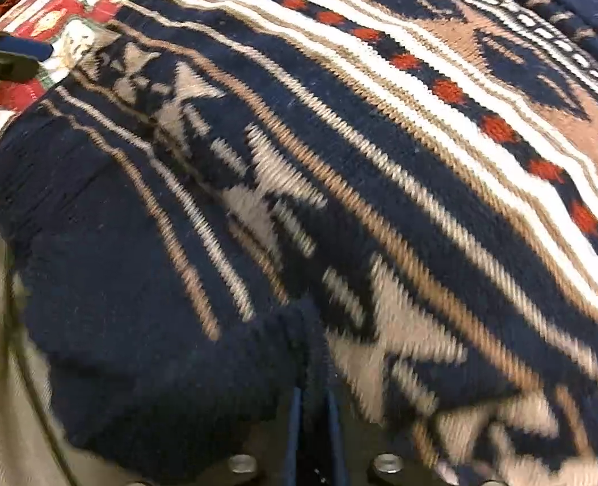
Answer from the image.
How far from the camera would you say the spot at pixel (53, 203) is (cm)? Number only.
17.9
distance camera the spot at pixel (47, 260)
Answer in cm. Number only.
15.9
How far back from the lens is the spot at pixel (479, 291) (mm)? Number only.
114
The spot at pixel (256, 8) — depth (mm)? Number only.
181
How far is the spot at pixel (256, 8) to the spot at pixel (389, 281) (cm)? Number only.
18.1
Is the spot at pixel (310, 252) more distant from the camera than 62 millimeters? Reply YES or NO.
YES.
